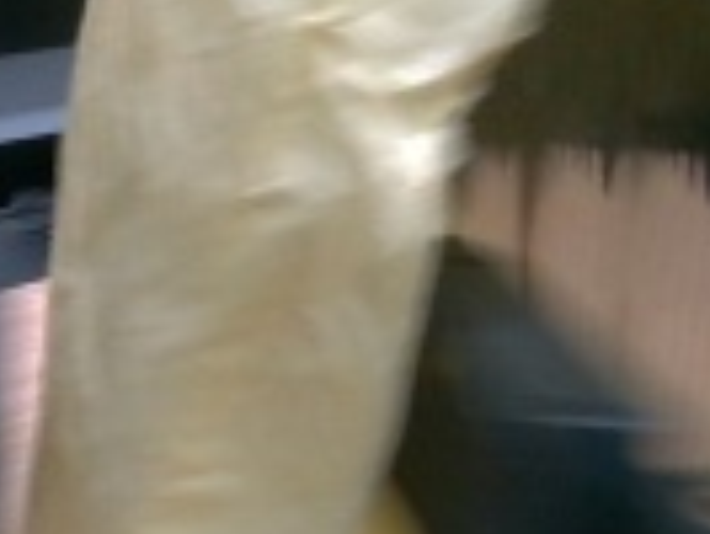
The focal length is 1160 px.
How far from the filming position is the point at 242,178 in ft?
0.261

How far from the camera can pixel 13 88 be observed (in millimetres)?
1846

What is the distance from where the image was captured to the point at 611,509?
8.1cm

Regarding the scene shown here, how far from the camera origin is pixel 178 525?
0.275 ft

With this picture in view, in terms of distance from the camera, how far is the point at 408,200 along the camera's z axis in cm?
8.1

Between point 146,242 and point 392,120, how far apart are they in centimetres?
1.9

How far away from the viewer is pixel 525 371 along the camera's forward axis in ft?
0.277

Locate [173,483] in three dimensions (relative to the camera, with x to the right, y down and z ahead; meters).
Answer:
(-0.013, 0.016, 0.083)

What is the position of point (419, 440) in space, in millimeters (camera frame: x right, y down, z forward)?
(4, 13, 89)

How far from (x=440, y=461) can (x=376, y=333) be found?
0.035 feet

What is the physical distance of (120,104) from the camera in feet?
0.277

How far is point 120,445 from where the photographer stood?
0.084 metres

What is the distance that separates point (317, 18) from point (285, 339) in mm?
22

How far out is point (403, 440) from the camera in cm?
9.1

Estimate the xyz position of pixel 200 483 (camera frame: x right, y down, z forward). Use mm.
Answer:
(-11, 16, 83)
